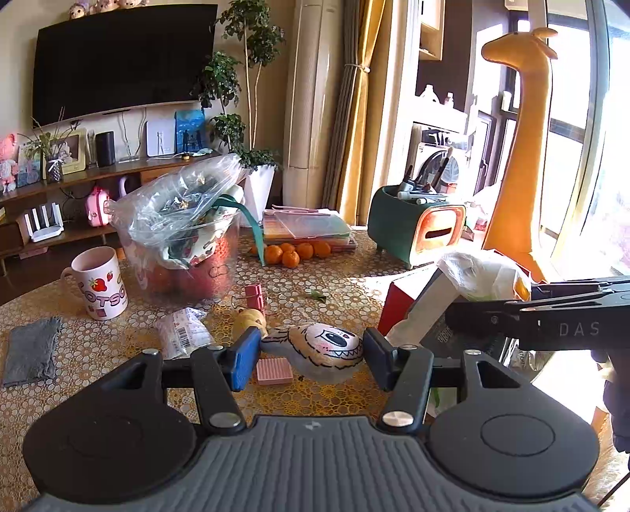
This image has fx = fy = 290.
Q1. Depth estimate for the flat cartoon-face pouch seen at 323,351, please.
A1. 0.126 m.

Q2. How far off is the spot at 219,71 from whoever took this picture?
A2. 1.330 m.

Q3. How far does the spot at 112,194 lie from the point of view of this shot?
A3. 1.397 m.

Q4. Camera-to-barcoded packet seen at 183,335 range?
A4. 0.332 m.

Q5. Say the depth of the pink strawberry mug seen at 100,288.
A5. 0.361 m.

Q6. which is deeper the tall yellow giraffe toy seen at 524,166 or the spot at 152,298
A6. The tall yellow giraffe toy seen at 524,166.

Q7. Need the closer of the wall television seen at 122,59 and the spot at 348,316 to the camera.
A7. The spot at 348,316.

Q8. please estimate depth for the small pink ribbed block seen at 275,372
A8. 0.343 m.

